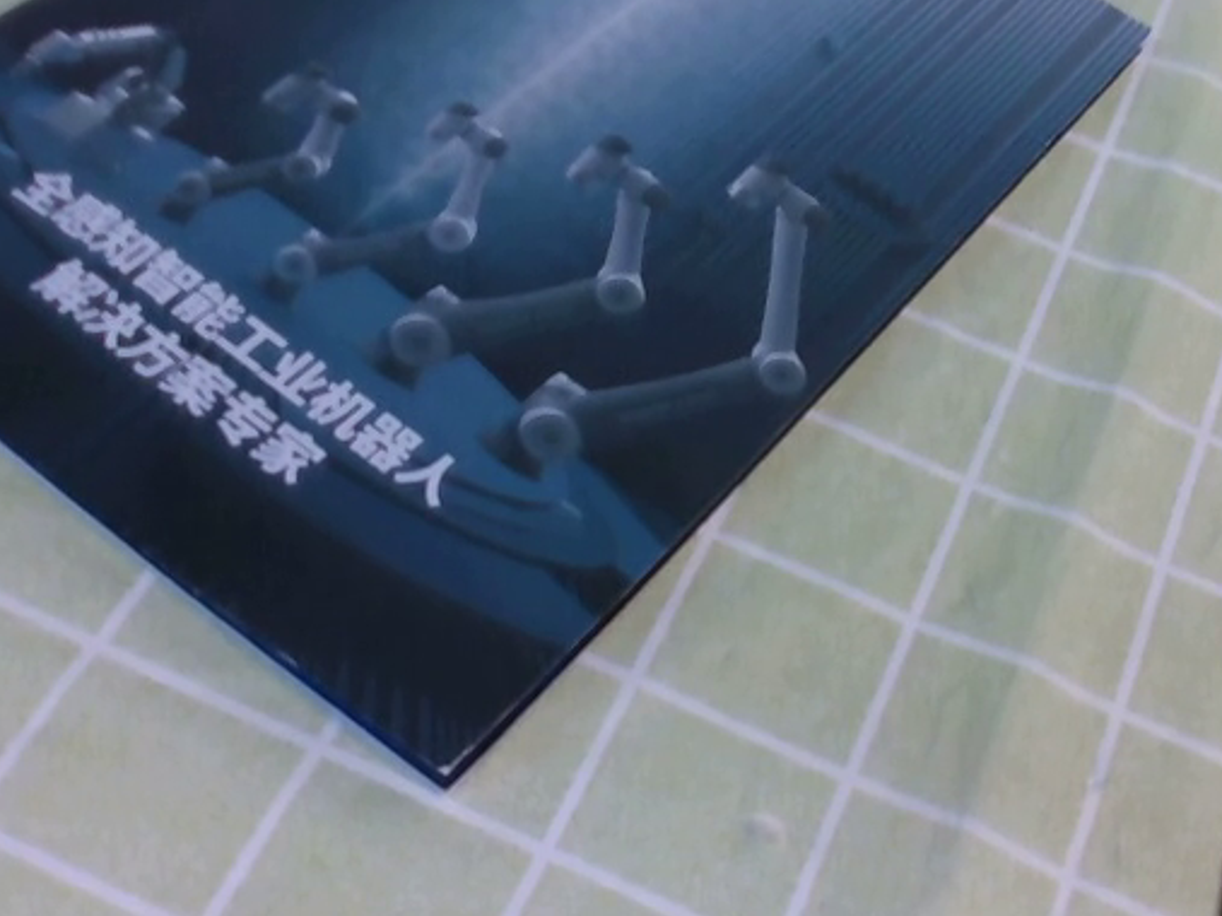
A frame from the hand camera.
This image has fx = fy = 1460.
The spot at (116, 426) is 0.000 m above the tabletop.
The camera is 0.273 m above the tabletop.
